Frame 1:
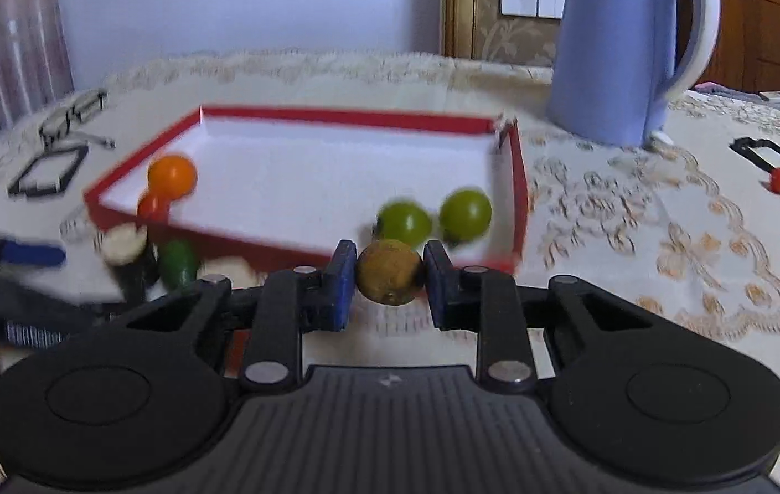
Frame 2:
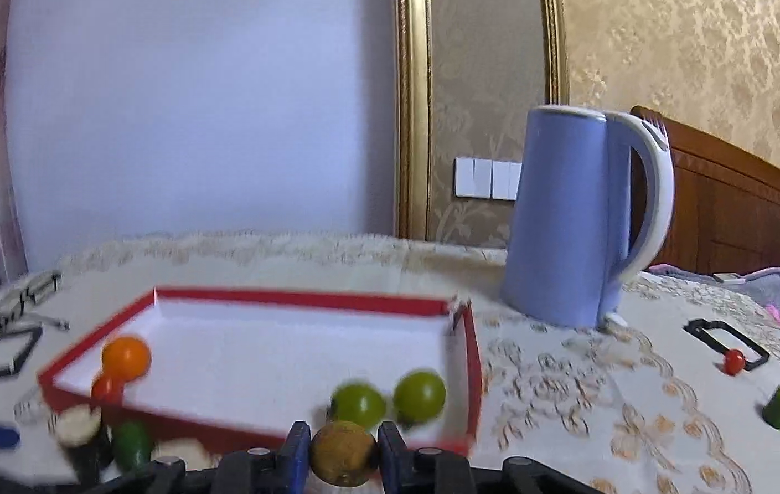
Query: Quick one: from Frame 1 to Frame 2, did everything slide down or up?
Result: down
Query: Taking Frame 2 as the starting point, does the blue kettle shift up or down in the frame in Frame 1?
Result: up
